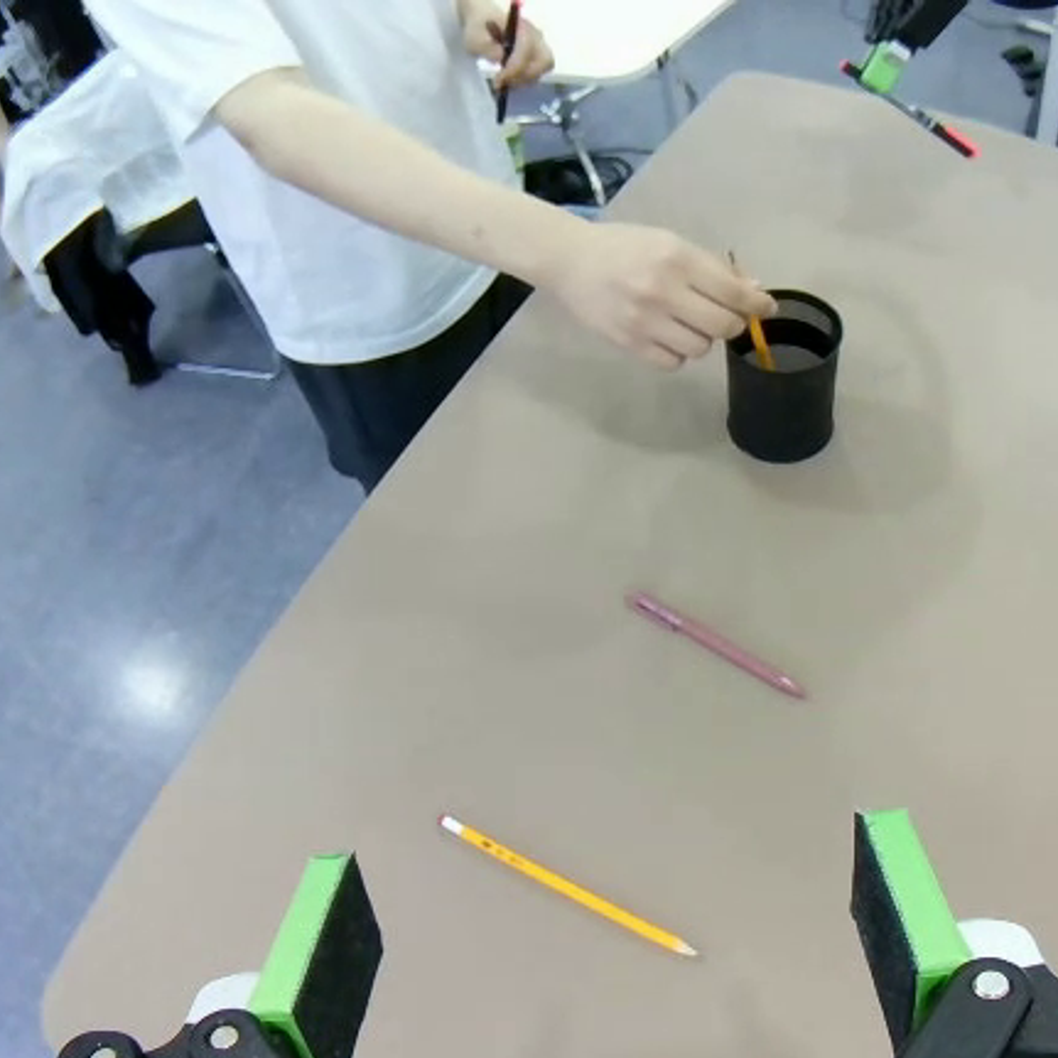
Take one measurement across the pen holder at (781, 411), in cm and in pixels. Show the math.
Physical span ≈ 12.7 cm
Opposite edges: (784, 290), (784, 462)
Span in pixels = 462 - 290 = 172 px
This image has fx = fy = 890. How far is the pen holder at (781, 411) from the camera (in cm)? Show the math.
Depth = focal length × physical span / span in pixels = 890 × 12.7 / 172 = 65.7 cm
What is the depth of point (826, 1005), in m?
0.469
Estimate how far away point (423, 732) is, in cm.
58.9
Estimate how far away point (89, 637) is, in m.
1.877
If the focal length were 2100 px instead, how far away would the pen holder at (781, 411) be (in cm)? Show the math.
Depth = focal length × physical span / span in pixels = 2100 × 12.7 / 172 = 155.1 cm
